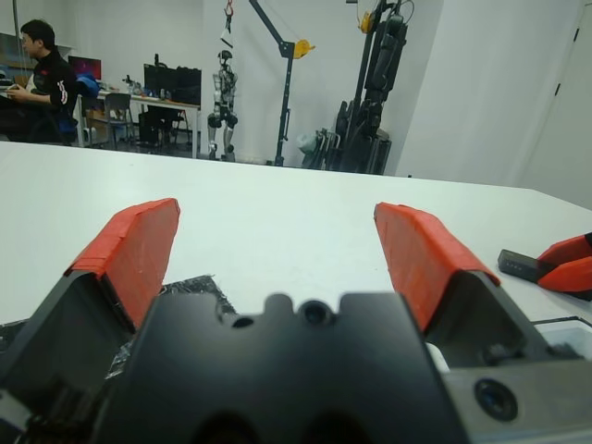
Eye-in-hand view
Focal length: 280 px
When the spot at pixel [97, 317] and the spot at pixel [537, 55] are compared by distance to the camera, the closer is the spot at pixel [97, 317].
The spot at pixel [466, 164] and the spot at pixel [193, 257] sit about 2.45 meters from each other.
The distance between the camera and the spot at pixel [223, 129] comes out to 2.55 meters.
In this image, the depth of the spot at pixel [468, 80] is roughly 1.89 meters.
